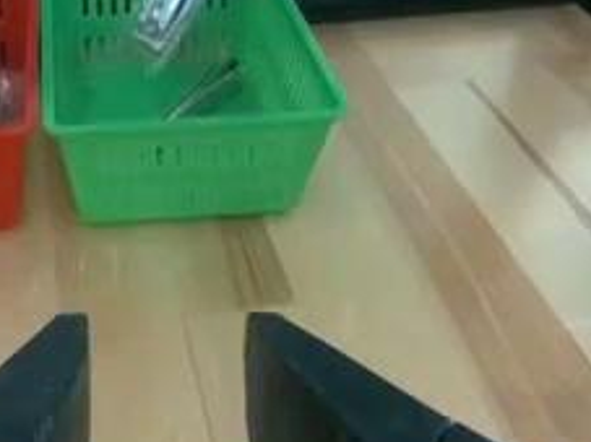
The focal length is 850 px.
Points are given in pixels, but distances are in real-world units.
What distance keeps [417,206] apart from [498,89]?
4.47 inches

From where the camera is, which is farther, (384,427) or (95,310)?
(95,310)

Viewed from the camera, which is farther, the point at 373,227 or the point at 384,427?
the point at 373,227

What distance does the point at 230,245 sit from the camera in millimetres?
342

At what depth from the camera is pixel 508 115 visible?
17.20 inches

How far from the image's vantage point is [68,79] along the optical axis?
0.413 meters

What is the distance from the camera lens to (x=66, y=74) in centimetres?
41.4

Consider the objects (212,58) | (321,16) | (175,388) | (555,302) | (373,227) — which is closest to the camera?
(175,388)

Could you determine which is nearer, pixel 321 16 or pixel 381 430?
pixel 381 430

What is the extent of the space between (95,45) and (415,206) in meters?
0.180

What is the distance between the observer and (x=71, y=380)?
81 mm

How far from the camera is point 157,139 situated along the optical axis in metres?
0.308

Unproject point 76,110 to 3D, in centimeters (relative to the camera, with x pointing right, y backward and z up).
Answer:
(-10.6, -40.0, 5.4)

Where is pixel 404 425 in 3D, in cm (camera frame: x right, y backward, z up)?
(0.9, -7.8, -1.8)

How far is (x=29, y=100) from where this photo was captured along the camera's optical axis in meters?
0.304

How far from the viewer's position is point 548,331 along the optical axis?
0.326m

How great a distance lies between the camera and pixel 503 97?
45.2 centimetres

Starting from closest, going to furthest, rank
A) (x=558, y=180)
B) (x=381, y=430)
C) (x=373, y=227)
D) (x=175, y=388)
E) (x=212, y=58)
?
(x=381, y=430)
(x=175, y=388)
(x=373, y=227)
(x=558, y=180)
(x=212, y=58)

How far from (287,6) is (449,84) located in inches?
4.54

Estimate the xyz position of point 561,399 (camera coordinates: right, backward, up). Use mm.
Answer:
(84, -301, -58)

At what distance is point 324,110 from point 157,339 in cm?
10.3

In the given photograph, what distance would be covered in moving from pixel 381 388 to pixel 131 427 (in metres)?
0.197

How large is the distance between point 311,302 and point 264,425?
22.5cm
